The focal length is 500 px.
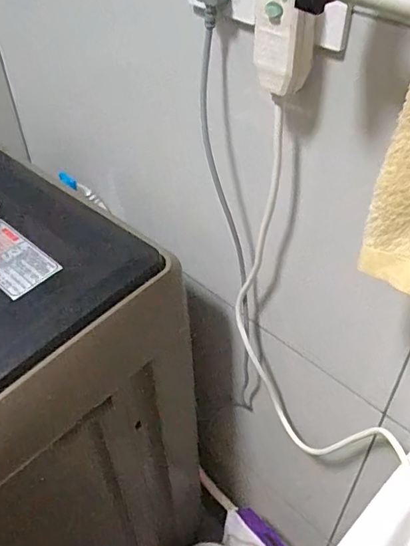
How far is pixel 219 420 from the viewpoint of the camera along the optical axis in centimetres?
92.7

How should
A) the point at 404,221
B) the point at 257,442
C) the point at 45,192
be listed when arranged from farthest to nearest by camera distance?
the point at 257,442
the point at 45,192
the point at 404,221

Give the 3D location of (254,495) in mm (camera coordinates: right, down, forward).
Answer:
(97, 431, 955)

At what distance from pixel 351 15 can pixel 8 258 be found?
0.414m

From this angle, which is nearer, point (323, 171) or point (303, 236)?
point (323, 171)

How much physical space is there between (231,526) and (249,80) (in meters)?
0.814

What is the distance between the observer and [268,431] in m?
0.924

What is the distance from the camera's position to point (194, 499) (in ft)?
3.270

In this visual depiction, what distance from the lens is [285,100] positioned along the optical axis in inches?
17.12

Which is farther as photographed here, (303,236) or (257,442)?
(257,442)

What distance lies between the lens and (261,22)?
15.39 inches

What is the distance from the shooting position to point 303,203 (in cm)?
52.1

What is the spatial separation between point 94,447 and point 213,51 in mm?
449

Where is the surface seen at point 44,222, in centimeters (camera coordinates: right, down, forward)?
(-19.2, -6.0, 61.5)

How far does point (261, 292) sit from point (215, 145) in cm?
18.6

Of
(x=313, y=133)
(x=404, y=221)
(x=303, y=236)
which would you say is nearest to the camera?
(x=404, y=221)

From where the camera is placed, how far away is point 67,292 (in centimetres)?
53.5

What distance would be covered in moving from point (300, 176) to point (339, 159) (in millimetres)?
43

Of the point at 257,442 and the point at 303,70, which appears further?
the point at 257,442

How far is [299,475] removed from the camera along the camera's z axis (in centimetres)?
92.3

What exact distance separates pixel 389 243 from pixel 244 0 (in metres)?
0.259

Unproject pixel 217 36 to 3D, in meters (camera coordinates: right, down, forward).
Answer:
(0.012, -0.220, 0.475)

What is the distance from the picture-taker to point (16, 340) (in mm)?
492
